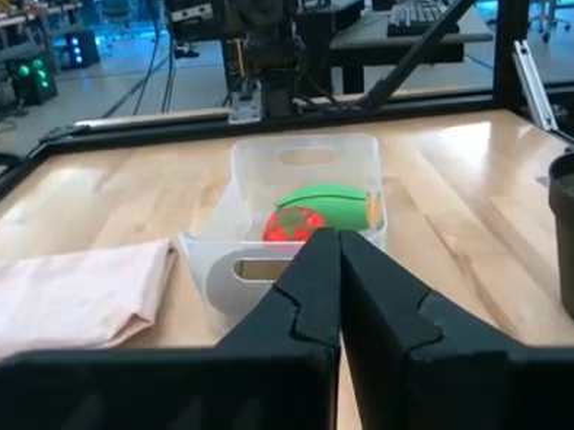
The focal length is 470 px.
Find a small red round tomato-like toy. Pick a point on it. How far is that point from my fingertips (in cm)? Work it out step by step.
Where the fingertips would meet: at (341, 254), depth ≈ 11.0 cm
Small red round tomato-like toy: at (296, 220), depth ≈ 38.3 cm
Forward = object depth - fingertip depth = 38.3 - 11.0 = 27.3 cm
Right of the fingertips ≈ -1.1 cm
Down from the fingertips ≈ 2.0 cm
Distance = √(forward² + right² + down²) = √(27.3² + (-1.1)² + 2.0²) = 27.4 cm
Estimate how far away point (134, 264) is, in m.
0.385
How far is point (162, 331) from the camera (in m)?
0.341
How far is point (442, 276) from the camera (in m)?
0.372
